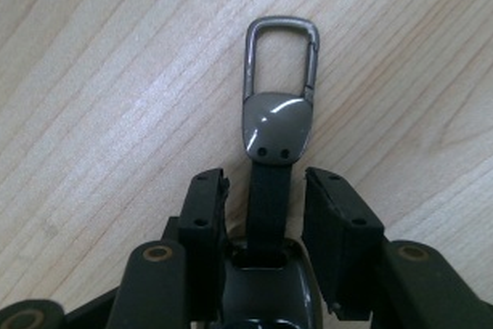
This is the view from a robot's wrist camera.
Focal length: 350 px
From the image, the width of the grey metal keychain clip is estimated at 0.02 m.
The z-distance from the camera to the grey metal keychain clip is 0.09 m.
